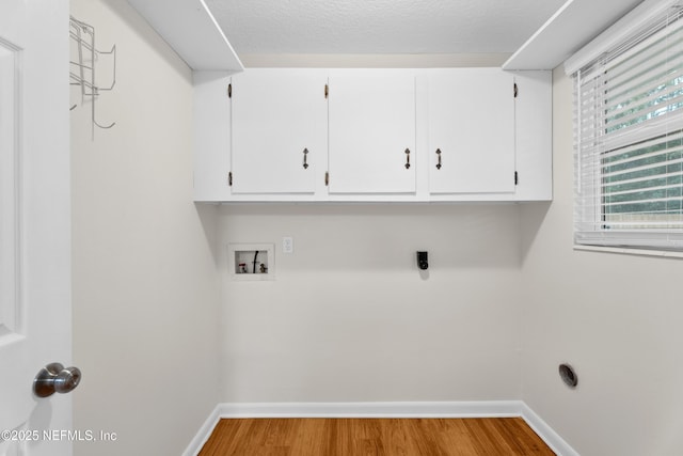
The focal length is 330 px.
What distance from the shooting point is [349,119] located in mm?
2002

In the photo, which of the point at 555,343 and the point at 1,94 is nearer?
the point at 1,94

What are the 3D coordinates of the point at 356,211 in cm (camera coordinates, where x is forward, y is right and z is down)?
(233, 11, -11)

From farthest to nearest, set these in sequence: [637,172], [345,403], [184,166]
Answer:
[345,403], [184,166], [637,172]

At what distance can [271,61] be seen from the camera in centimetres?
229

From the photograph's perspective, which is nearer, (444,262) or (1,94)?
(1,94)

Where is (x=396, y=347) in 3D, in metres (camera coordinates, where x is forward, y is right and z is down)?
(2.33, 0.38, 0.84)

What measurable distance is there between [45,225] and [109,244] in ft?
1.88

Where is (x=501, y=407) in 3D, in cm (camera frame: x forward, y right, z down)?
(230, 110, 124)

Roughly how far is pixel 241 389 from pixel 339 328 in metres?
0.80

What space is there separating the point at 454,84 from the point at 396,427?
2.19 metres

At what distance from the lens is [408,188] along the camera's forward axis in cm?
201

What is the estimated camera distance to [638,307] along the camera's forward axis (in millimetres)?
1411

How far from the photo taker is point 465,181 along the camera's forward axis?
201 cm

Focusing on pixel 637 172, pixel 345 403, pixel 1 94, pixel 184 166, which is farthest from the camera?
pixel 345 403

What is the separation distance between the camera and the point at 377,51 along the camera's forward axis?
7.35 feet

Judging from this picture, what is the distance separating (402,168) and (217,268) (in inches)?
55.7

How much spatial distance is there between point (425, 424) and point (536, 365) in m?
0.82

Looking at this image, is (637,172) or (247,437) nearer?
(637,172)

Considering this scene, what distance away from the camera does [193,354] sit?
1.95 meters

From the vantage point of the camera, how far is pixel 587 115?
5.75 feet

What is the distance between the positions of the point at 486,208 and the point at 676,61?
1.20 metres

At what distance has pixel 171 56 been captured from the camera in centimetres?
175
